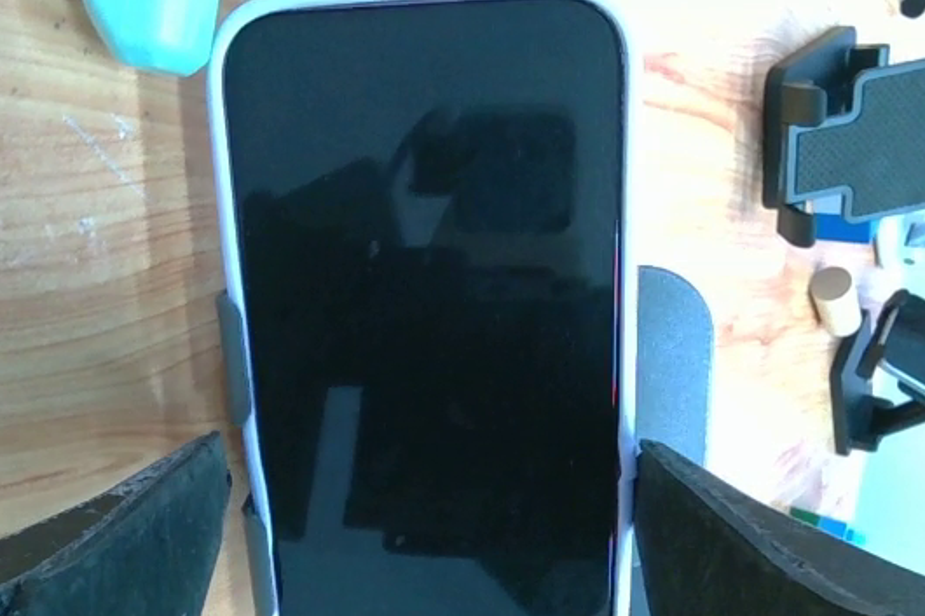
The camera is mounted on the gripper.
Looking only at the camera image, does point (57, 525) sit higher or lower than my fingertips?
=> lower
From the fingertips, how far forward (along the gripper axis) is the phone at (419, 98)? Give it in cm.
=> 3.9
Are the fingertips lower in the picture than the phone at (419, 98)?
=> yes
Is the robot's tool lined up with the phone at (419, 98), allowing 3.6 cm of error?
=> no
